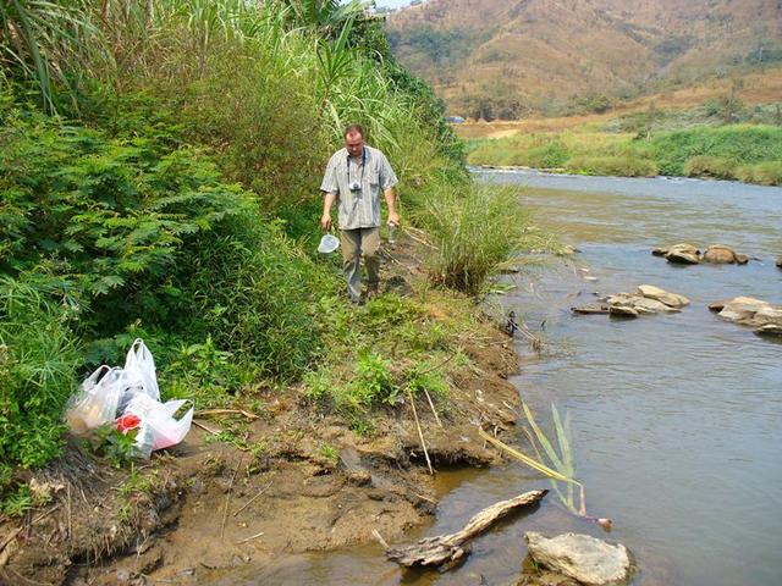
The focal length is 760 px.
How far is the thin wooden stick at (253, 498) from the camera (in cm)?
409.0
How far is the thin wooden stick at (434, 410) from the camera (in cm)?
530.1
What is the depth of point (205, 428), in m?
4.35
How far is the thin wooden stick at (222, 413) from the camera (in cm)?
453.9
